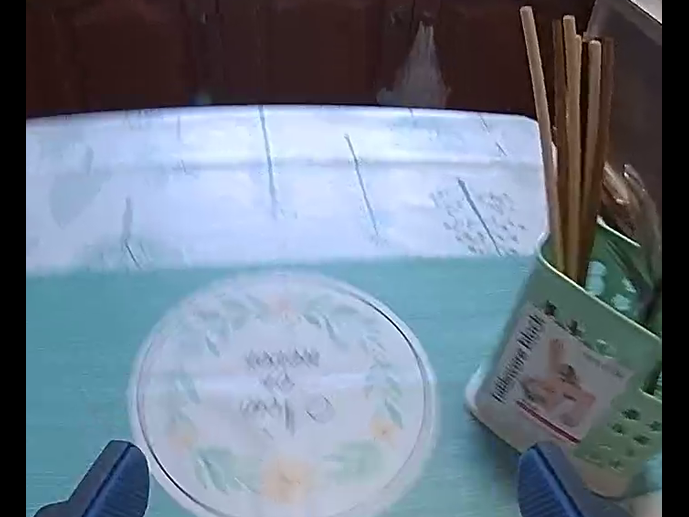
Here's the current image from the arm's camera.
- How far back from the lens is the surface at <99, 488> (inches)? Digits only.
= 3.7
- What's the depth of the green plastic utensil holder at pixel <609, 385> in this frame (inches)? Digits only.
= 11.0
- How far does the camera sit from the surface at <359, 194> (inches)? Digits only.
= 20.7
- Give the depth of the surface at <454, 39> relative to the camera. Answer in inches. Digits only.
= 41.0
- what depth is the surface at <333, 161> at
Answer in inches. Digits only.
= 21.9
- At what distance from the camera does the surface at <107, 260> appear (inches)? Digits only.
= 17.4
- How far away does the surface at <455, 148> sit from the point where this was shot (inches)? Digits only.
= 23.4
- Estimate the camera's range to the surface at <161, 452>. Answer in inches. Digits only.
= 13.1
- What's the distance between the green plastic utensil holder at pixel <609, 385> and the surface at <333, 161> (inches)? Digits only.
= 14.1
